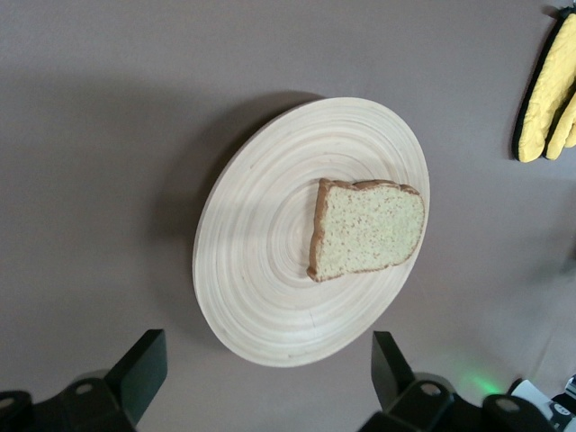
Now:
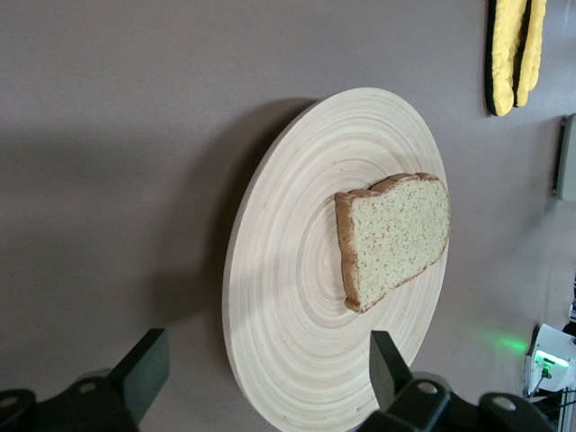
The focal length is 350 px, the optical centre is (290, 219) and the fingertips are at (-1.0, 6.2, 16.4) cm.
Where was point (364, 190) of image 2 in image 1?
[349, 183]
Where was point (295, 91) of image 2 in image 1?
[310, 87]
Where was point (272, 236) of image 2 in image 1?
[253, 192]
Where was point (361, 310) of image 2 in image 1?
[316, 279]
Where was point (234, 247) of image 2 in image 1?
[216, 188]
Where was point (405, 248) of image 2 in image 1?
[371, 243]
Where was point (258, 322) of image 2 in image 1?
[224, 252]
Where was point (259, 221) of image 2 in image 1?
[244, 177]
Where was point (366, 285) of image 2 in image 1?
[326, 261]
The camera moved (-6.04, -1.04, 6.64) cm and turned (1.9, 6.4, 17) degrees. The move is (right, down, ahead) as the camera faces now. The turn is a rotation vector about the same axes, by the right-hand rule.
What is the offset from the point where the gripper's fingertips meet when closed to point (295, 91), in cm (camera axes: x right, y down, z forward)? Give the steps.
In image 1: (310, 87)
Lens distortion: small
Without the rotation = (310, 87) rotated by (-1.9, -6.4, -17) degrees = (234, 105)
Disparity in x = 234 - 295 = -61 px
Pixels from centre = 234 - 290 = -56 px
Depth = (focal length * move right - pixels from centre * move ahead) / disparity = (350 * (-6.04) - (-56) * 6.64) / (-61) = (-2114 - (-371.84)) / (-61) = -1742.16 / (-61) = 28.6 cm
Right of the camera = (x - centre x) * depth / focal length = (295 - 290) * 28.6 / 350 = 0.4 cm
Down from the camera = (y - centre y) * depth / focal length = (91 - 219) * 28.6 / 350 = -10.5 cm
From the fingertips = (right, down, depth) - fingertips = (0.4, -10.5, 28.6) - (-1.0, 6.2, 16.4) = (1.4, -16.7, 12.2) cm
Would closing now pinch that exact spot? no
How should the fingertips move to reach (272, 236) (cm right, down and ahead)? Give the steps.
In image 1: (253, 192)
Lens distortion: small
Without the rotation = (253, 192) rotated by (-1.9, -6.4, -17) degrees = (209, 221)
Disparity in x = 209 - 272 = -63 px
Pixels from centre = 209 - 290 = -81 px
Depth = (focal length * move right - pixels from centre * move ahead) / disparity = (350 * (-6.04) - (-81) * 6.64) / (-63) = (-2114 - (-537.84)) / (-63) = -1576.16 / (-63) = 25.0 cm
Right of the camera = (x - centre x) * depth / focal length = (272 - 290) * 25.0 / 350 = -1.3 cm
Down from the camera = (y - centre y) * depth / focal length = (236 - 219) * 25.0 / 350 = 1.2 cm
From the fingertips = (right, down, depth) - fingertips = (-1.3, 1.2, 25.0) - (-1.0, 6.2, 16.4) = (-0.3, -5.0, 8.6) cm
Would closing now pinch that exact spot? no
